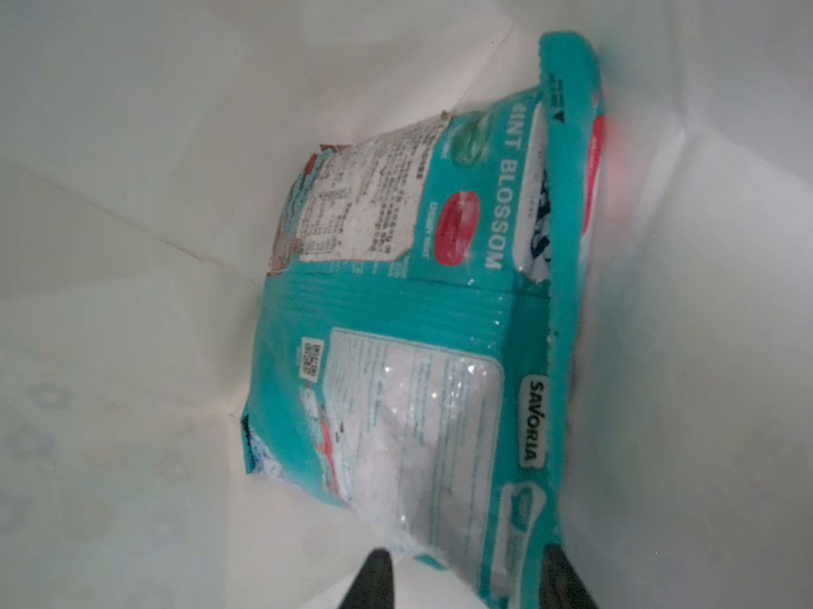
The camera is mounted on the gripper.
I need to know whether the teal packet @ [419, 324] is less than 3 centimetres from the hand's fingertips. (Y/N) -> N
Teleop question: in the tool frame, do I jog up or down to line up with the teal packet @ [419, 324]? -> up
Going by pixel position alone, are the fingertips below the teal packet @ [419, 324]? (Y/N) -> Y
